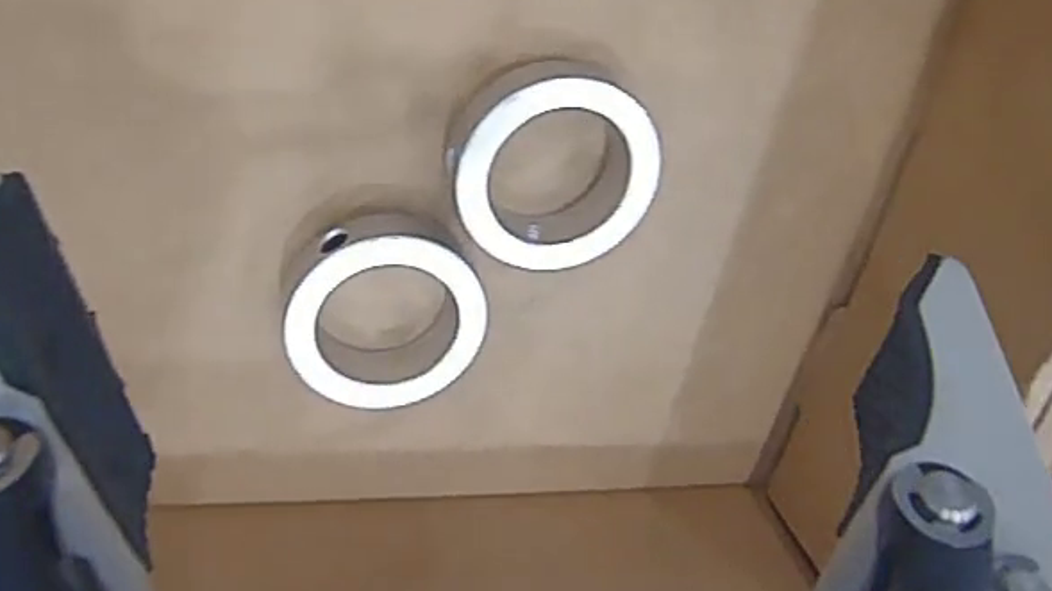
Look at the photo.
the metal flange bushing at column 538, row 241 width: 5.1 centimeters
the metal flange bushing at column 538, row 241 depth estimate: 20.9 centimeters
